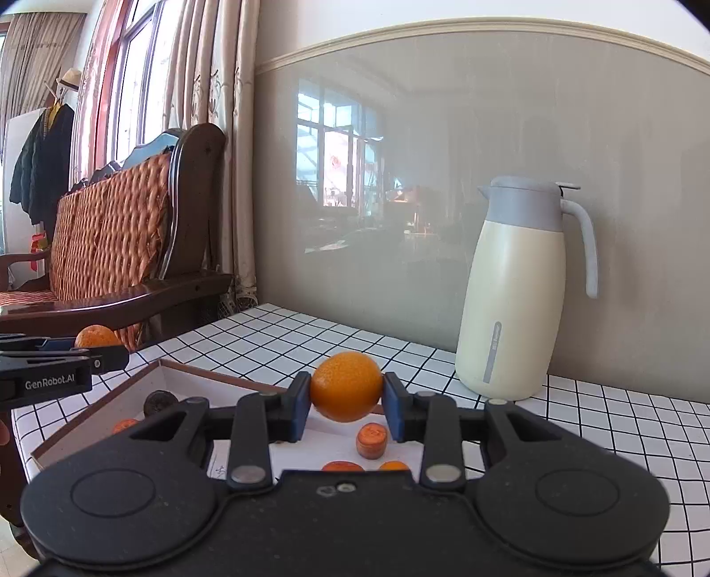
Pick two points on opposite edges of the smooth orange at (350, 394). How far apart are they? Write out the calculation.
Actual size ≈ 2.8 cm
Opposite edges: (329, 358), (364, 416)
Apparent size = √((364 − 329)² + (416 − 358)²) = 68 px
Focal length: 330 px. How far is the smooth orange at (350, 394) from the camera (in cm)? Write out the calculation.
Depth = focal length × actual size ÷ apparent size = 330 × 2.8 ÷ 68 = 13.6 cm
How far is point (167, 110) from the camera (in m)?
0.70
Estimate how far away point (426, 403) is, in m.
0.10
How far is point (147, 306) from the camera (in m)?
0.52
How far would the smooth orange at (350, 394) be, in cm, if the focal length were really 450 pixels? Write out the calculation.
Depth = focal length × actual size ÷ apparent size = 450 × 2.8 ÷ 68 = 18.5 cm
